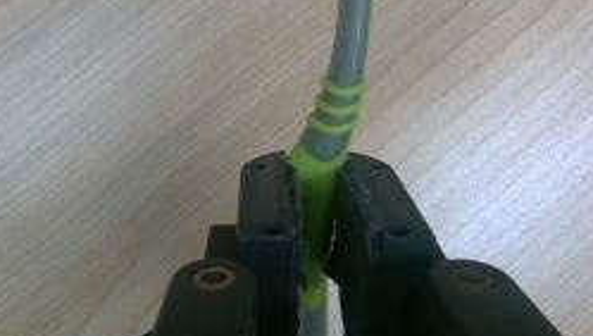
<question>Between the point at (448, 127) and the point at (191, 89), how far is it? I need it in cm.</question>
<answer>In the real scene, the point at (191, 89) and the point at (448, 127) are separated by 8.4 cm, point to point.</answer>
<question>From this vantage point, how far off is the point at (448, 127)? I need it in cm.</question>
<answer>The z-distance from the camera to the point at (448, 127) is 17.1 cm.</answer>
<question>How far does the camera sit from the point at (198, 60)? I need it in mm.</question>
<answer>The point at (198, 60) appears at a camera distance of 164 mm.</answer>
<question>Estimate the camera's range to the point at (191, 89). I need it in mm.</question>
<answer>In camera coordinates, the point at (191, 89) has a depth of 164 mm.</answer>
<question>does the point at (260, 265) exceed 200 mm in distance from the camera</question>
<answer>no</answer>
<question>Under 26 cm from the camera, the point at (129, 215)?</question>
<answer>yes</answer>
